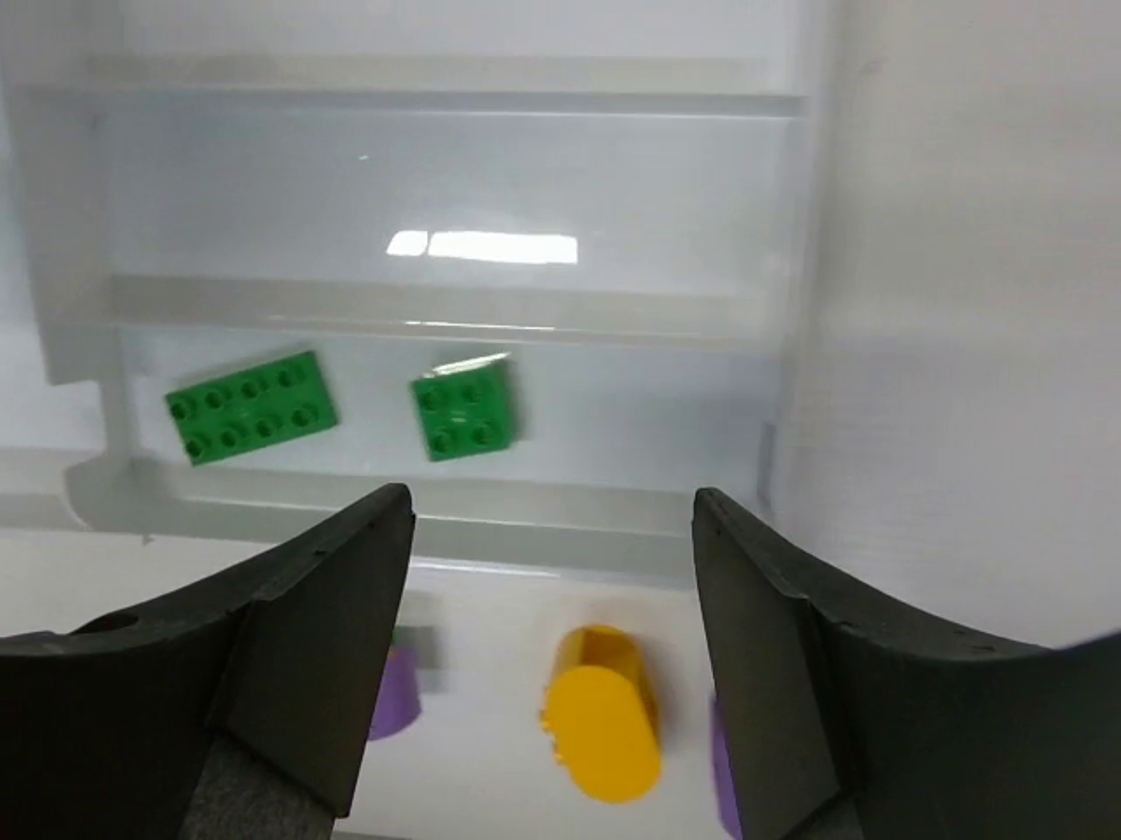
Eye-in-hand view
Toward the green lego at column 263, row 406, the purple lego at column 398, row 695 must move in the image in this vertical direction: up.
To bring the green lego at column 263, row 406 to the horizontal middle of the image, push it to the right.
